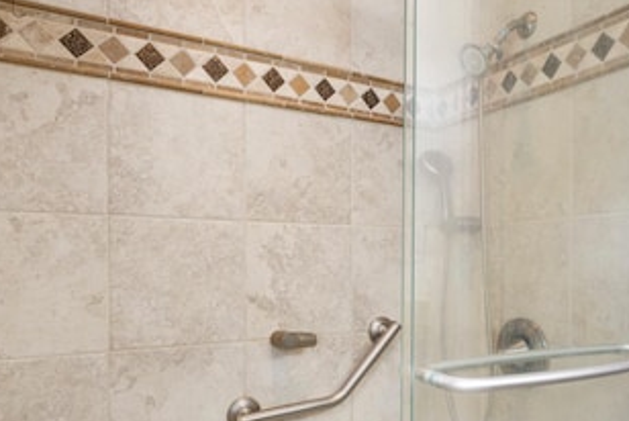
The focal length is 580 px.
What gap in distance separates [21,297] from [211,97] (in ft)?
2.22

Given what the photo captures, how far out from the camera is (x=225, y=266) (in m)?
1.64

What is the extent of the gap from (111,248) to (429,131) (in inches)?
37.4

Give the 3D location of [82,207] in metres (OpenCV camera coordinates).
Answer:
(-0.54, 0.00, 1.51)

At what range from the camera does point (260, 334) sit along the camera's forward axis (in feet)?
5.48

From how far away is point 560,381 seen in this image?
940 mm

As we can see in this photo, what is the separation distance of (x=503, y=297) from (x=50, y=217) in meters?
1.08

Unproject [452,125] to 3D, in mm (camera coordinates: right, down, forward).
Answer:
(227, -135, 921)

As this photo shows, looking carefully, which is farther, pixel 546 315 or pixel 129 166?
pixel 129 166

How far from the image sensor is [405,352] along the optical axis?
0.85 metres

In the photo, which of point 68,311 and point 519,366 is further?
point 68,311

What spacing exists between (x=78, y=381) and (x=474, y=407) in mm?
997

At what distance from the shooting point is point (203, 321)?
161cm

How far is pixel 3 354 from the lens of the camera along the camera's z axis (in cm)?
141

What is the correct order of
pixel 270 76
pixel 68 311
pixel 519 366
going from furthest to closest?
1. pixel 270 76
2. pixel 68 311
3. pixel 519 366

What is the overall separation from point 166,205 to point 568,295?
104cm

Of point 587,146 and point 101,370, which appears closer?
point 587,146

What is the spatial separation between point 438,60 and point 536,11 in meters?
0.27

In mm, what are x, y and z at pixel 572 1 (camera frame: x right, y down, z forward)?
(496, -398, 1074)

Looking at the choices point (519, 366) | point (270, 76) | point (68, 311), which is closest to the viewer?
point (519, 366)

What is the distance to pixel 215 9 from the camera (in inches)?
66.9

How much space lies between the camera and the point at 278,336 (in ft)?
5.43

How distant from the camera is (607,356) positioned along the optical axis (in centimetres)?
104
